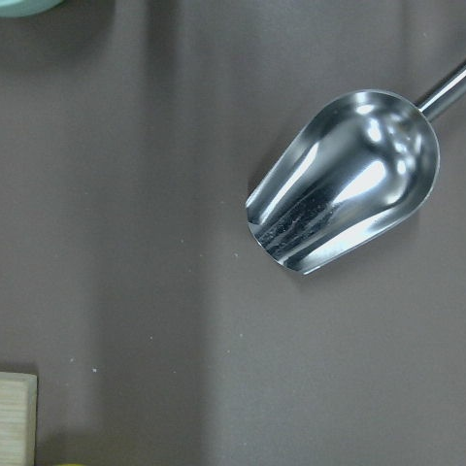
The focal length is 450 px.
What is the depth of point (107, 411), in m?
0.355
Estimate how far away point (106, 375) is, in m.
0.354
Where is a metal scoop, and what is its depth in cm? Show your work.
Location: (358, 170)
Edges: (358, 91), (437, 170)
Span in the image = sqrt((437 - 358)^2 + (170 - 91)^2) = 112 px
Real span ≈ 7.8 cm
Depth = focal length * real span / span in the image = 450 * 7.8 / 112 = 31.3 cm
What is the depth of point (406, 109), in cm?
31.0
